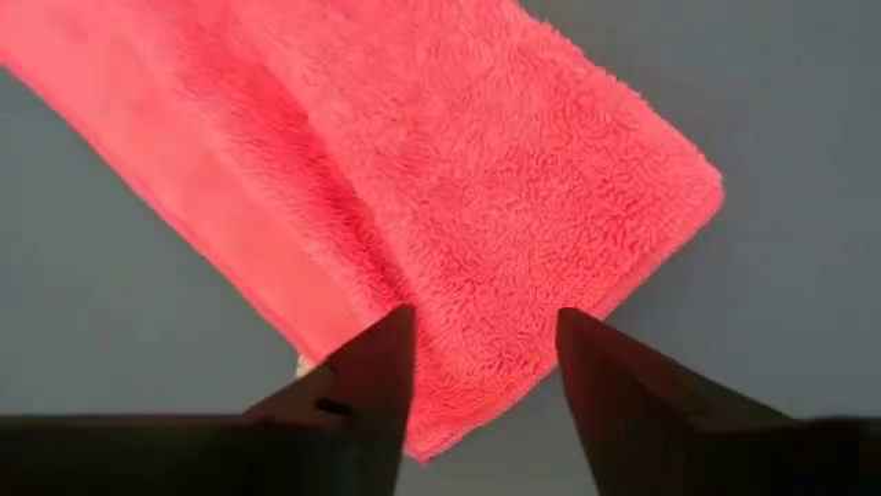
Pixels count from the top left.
Which gripper-frame move puts the fingers right at the towel at column 387, row 150 in cm?

left: 2.9, up: 3.4, forward: 5.7

